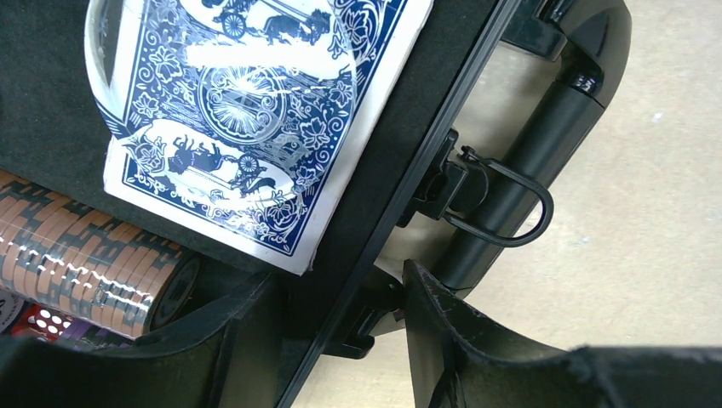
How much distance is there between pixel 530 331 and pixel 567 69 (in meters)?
0.128

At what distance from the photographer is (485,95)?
0.145 metres

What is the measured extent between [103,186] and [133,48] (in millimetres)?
50

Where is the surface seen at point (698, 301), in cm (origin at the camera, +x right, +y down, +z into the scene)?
(15.9, 4.6, 17.4)

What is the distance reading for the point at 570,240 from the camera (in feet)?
0.548

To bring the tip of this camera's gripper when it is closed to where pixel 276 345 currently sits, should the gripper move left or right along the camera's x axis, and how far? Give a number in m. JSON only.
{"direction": "left", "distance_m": 0.020}

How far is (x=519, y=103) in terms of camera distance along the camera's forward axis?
0.145 metres

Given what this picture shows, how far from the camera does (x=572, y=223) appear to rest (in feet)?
0.536

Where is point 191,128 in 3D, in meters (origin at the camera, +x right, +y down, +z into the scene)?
(-0.050, -0.022, 0.105)

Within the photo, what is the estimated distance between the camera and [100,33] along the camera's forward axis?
0.096m

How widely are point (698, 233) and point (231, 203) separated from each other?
0.195 metres

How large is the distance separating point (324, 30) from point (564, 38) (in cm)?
7.7

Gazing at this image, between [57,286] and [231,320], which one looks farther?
[57,286]

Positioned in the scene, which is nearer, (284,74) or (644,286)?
(284,74)

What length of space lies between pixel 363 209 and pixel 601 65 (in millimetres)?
94

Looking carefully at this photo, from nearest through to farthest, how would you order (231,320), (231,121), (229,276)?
(231,320), (231,121), (229,276)

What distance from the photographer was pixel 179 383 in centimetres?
5.4

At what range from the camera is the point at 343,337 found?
5.62 inches

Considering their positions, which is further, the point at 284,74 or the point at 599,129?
the point at 599,129

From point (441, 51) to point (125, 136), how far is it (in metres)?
0.094

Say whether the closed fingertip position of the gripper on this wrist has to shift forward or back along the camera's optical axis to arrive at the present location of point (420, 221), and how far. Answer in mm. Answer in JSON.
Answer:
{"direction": "forward", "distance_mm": 20}

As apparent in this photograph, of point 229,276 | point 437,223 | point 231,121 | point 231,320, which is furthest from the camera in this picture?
point 437,223

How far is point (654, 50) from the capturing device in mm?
134

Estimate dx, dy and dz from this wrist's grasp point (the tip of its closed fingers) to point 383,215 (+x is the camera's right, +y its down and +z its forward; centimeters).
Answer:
(1.3, -2.1, -3.0)

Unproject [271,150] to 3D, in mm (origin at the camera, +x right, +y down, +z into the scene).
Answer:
(-27, -16, 107)

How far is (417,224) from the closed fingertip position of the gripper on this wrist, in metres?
0.040

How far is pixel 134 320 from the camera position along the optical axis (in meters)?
0.119
